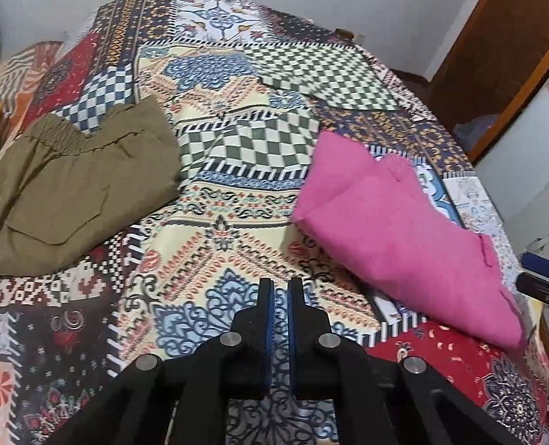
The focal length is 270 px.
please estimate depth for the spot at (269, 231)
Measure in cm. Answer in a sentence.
In this image, the depth of the spot at (269, 231) is roughly 21.6 cm.

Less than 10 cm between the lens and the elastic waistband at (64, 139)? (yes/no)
no

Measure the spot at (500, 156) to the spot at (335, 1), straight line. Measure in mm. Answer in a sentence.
A straight line from the spot at (500, 156) to the spot at (335, 1) would be 1259 mm long.

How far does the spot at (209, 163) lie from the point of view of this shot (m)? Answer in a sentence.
The camera sees the spot at (209, 163) at a depth of 0.221 m.

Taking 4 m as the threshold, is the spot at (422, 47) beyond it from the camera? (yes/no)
no

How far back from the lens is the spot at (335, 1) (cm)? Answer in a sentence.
The camera sees the spot at (335, 1) at a depth of 117.6 cm.

